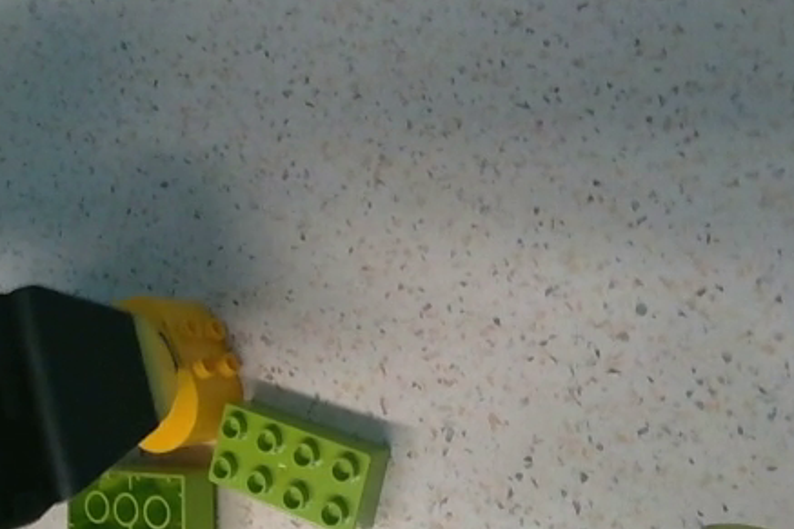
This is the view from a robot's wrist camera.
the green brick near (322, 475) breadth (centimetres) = 3.3
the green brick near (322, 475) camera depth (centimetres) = 25.4
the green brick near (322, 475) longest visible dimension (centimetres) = 6.5
